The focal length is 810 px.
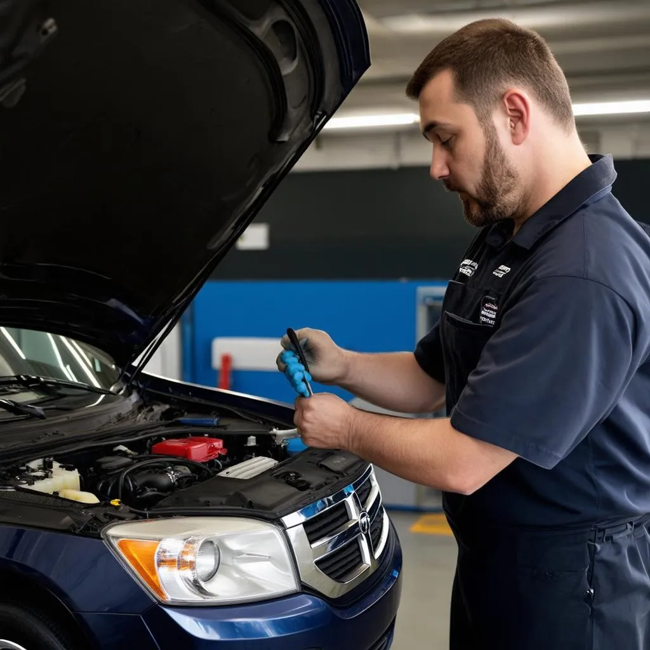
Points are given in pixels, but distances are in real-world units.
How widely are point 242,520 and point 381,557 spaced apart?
53 centimetres

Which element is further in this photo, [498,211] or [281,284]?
[281,284]

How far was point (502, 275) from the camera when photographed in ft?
5.28

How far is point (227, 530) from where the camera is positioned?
5.91 feet

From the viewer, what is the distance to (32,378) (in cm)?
264

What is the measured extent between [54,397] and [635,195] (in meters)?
6.64

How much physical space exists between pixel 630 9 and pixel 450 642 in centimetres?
578

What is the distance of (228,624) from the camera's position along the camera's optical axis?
1710 mm

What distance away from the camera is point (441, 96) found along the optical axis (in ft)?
4.95

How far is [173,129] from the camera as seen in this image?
7.37 feet

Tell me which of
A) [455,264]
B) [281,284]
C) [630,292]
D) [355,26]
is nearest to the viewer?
[630,292]

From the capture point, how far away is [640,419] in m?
1.47

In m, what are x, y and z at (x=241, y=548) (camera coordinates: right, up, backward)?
(-0.19, -0.50, -1.80)

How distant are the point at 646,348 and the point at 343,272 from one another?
6.78 metres

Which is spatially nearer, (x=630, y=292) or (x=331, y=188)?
(x=630, y=292)

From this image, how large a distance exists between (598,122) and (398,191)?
3.93 meters

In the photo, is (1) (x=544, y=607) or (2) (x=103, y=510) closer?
(1) (x=544, y=607)

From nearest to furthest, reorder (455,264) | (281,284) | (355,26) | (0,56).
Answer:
1. (0,56)
2. (355,26)
3. (281,284)
4. (455,264)

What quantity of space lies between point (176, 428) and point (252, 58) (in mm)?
1191

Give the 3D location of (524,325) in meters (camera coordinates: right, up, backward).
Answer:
(0.34, 0.00, -1.35)

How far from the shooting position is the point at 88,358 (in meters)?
2.86

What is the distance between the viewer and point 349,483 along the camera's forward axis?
2164 mm

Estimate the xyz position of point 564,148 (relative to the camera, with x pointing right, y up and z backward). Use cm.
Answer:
(45, 33, -151)
